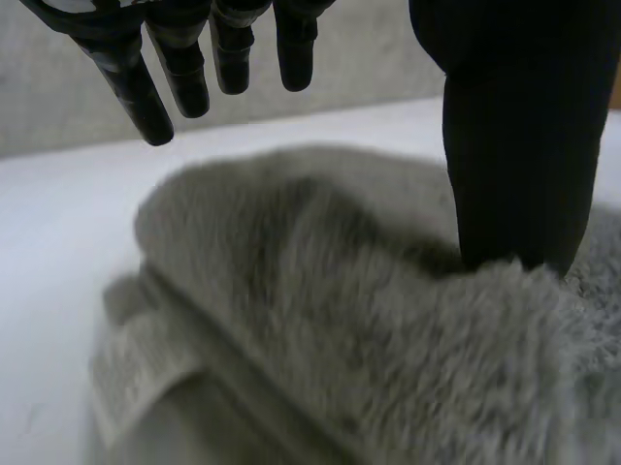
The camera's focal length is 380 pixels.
Depth of point (297, 106) from the viewer in m?
around 0.699 metres
What distance separates point (65, 79) from the camera in m?
around 0.526 metres
which one closer to camera, point (55, 34) or point (340, 79)?
point (55, 34)
From this vantage point, how far off is point (109, 136) in m?
around 0.577 metres
Which is nearest the camera out of point (135, 185) and point (119, 124)?
point (135, 185)
